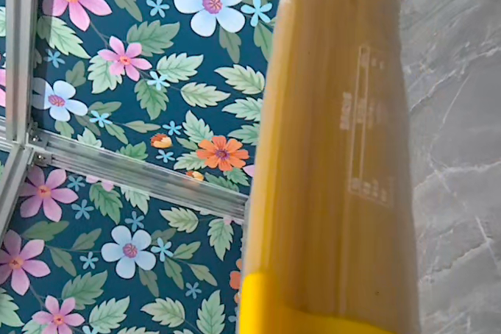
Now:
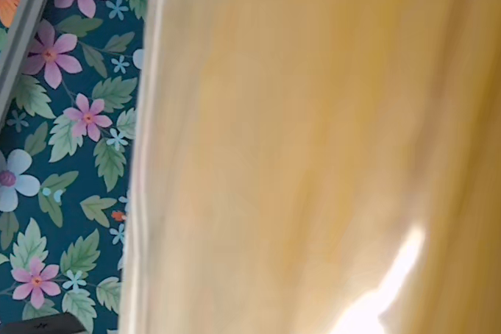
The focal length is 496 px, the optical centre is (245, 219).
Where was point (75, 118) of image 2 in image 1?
[45, 322]
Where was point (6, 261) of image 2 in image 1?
out of view
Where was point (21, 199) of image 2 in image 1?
out of view
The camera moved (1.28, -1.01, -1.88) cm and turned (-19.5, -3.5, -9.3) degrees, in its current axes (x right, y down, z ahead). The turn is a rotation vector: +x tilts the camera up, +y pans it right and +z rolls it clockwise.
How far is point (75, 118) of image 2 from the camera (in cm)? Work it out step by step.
Same point in image 1: (45, 322)
Lens distortion: small, but non-square pixels can throw off triangulation
Depth ≈ 77.4 cm
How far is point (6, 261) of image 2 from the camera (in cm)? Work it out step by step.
Same point in image 1: out of view, so can't triangulate
Depth ≈ 72.0 cm
